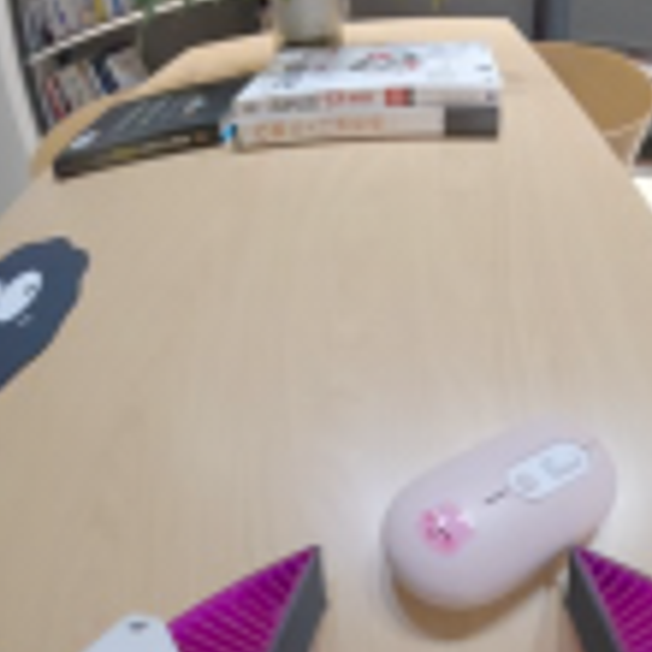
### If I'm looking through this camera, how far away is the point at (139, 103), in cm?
64.3 cm

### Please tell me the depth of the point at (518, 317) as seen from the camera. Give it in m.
0.285 m

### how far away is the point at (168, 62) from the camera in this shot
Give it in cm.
207.8 cm

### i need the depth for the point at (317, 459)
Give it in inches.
9.5 in

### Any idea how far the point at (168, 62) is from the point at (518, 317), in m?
2.326 m

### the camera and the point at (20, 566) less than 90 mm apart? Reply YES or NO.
NO

